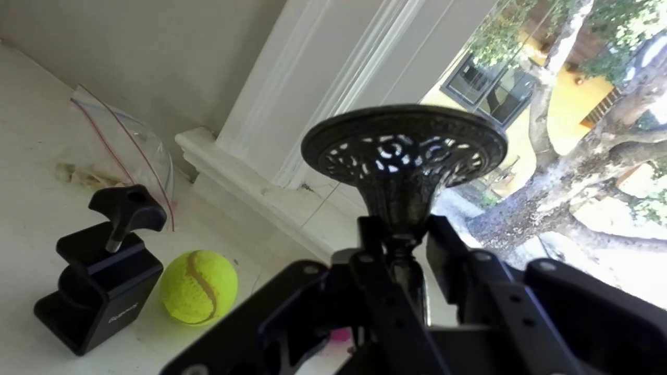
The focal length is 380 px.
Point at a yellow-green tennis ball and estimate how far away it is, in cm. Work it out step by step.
Position in the image: (200, 280)
Endpoints: (181, 321), (215, 253)
Apparent span = sqrt((215 - 181)**2 + (321 - 253)**2) = 76 px
Real span ~ 6.0 cm
Distance from the camera = focal length * real span / apparent span = 380 * 6.0 / 76 = 30.0 cm
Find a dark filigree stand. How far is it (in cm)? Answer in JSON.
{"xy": [397, 150], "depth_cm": 14.9}
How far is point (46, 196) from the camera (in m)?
0.356
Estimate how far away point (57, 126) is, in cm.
43.6
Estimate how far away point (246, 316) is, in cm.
9.8
